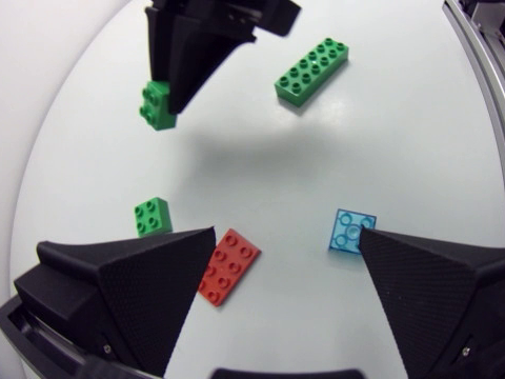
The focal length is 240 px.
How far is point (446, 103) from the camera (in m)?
0.217
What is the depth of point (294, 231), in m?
0.193
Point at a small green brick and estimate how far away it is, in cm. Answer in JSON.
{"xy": [153, 217], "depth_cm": 19.3}
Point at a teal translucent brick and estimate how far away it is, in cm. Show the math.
Pixel: (351, 220)
Endpoints: (349, 252), (356, 212)
Apparent size = sqrt((356 - 349)**2 + (252 - 212)**2) = 41 px
Real size ~ 3.0 cm
Depth = focal length * real size / apparent size = 240 * 3.0 / 41 = 17.6 cm
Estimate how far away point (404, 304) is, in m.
0.072
